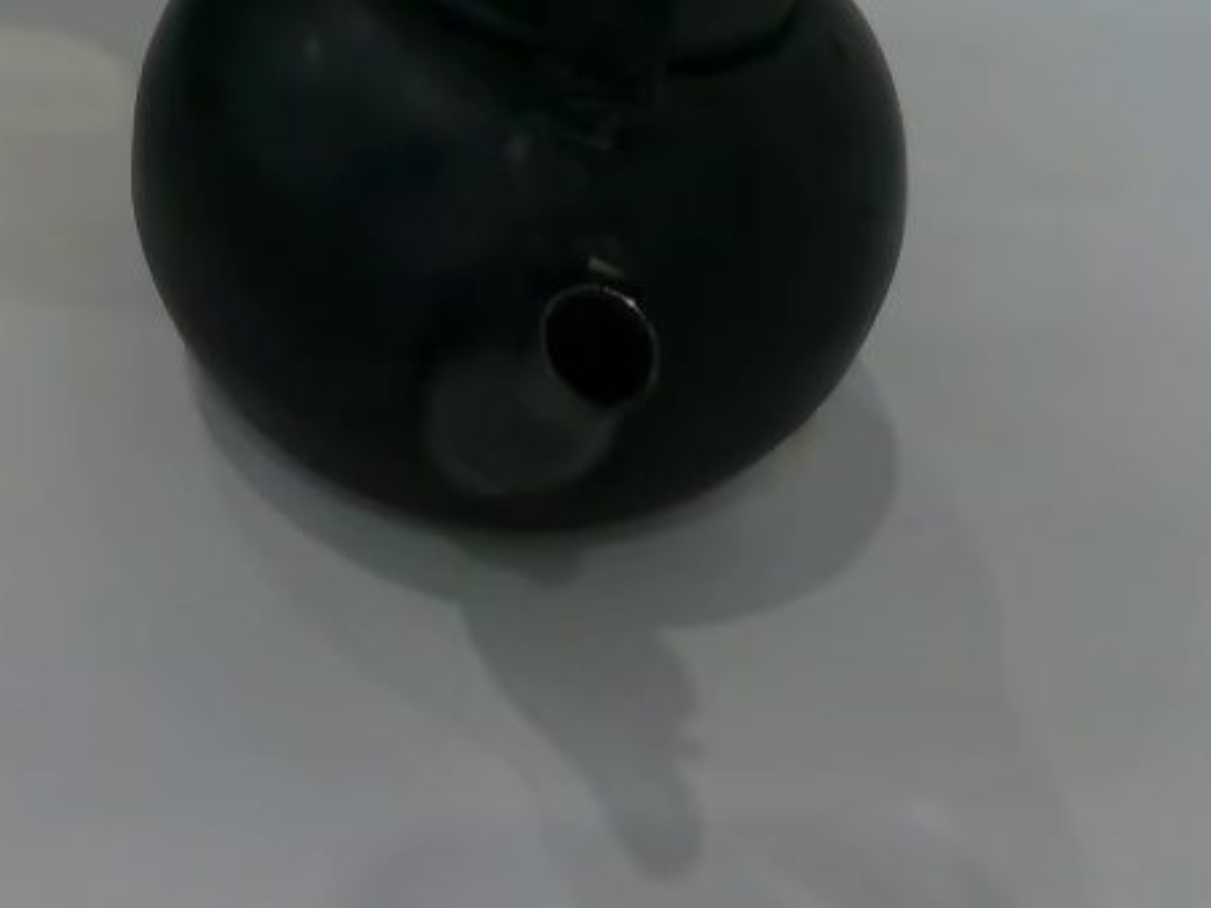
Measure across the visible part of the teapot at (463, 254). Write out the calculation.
True span ≈ 12.5 cm
Endpoints: (146, 254), (898, 254)
Span in the image = 898 − 146 = 752 px
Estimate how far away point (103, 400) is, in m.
0.30
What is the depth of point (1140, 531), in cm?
32.1
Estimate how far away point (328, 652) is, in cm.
26.7
